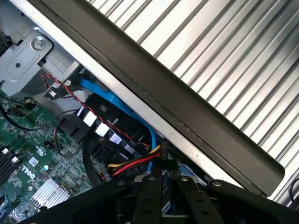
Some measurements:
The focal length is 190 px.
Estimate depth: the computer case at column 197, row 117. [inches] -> ~6.3 inches
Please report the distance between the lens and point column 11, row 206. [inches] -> ~11.8 inches
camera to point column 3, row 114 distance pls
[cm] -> ~29.2 centimetres
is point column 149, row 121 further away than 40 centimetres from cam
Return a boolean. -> false
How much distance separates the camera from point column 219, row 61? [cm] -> ~34.5 centimetres
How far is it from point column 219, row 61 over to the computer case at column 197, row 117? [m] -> ~0.228 metres
